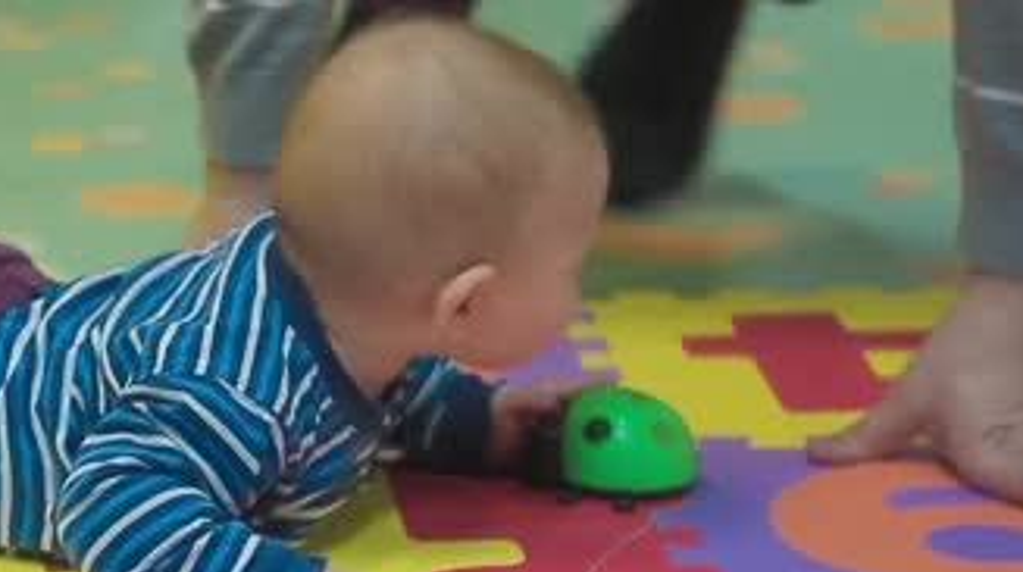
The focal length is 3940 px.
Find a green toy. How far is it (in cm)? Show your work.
Location: (614, 448)
Opposite edges: (530, 448), (696, 448)
Apparent size = 696 − 530 = 166 px
Physical size ≈ 7.6 cm
Depth = focal length × physical size / apparent size = 3940 × 7.6 / 166 = 180.4 cm
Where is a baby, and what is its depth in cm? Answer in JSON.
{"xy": [42, 364], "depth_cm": 173.1}
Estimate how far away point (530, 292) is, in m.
1.69
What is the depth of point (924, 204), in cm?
223.8
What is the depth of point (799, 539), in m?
1.78
